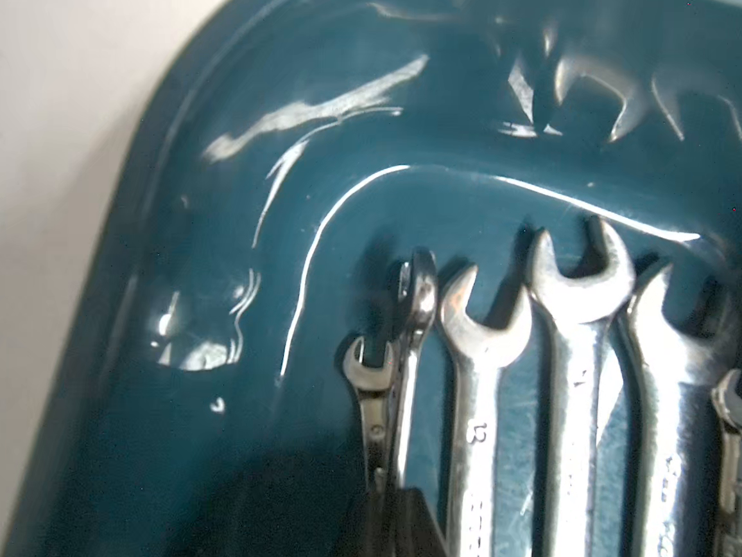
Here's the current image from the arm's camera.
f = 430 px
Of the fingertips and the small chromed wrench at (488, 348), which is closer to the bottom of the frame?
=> the fingertips
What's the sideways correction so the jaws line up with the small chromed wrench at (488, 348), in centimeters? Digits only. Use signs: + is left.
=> -2.5
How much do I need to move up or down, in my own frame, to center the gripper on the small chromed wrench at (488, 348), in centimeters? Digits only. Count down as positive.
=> -1.9
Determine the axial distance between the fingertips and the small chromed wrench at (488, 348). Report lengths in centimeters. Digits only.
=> 2.8
